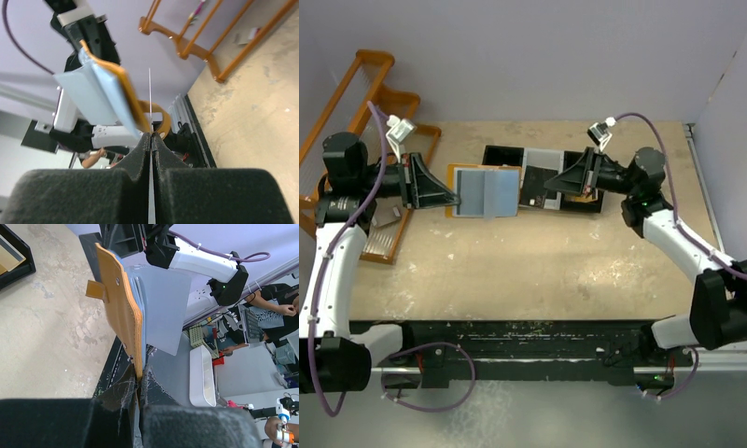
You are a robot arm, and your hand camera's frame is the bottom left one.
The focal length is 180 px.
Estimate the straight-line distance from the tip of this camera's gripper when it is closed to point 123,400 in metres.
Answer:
0.07

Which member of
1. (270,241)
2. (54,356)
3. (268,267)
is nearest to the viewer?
(54,356)

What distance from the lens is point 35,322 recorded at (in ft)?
1.52

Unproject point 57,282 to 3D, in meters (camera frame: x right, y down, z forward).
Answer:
(-0.297, -0.174, 0.568)

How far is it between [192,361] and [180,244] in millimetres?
678

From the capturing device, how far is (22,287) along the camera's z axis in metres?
0.48

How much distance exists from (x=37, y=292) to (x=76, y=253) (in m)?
0.27

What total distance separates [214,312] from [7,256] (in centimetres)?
85.0

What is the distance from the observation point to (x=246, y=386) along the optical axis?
260.9 cm

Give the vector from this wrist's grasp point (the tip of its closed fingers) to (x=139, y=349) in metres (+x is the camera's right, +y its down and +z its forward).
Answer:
(0.000, -0.018, -0.036)

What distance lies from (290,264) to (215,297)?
1.478ft

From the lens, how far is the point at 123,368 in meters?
0.62

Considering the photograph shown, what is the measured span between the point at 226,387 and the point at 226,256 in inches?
106.84

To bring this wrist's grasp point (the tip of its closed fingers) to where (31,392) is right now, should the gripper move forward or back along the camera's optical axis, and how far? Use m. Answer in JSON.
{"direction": "forward", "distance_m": 0.244}

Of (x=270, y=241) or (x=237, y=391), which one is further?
(x=237, y=391)

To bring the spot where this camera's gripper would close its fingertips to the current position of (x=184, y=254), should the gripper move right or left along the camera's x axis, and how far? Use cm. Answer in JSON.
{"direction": "right", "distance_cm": 8.2}

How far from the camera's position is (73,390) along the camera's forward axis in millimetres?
464

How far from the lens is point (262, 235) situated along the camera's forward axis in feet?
2.24

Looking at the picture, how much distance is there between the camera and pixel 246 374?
273.7cm

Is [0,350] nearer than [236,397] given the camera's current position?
Yes

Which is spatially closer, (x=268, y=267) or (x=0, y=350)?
(x=0, y=350)

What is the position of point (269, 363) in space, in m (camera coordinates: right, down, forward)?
(1.721, 0.385, 2.647)

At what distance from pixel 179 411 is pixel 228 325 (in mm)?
1647

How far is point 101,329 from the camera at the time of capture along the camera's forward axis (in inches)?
24.54

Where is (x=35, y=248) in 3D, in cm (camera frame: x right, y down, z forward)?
(-36.3, -28.0, 56.1)

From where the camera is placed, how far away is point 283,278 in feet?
2.48

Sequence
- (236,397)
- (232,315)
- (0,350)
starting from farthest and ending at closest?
(236,397), (232,315), (0,350)
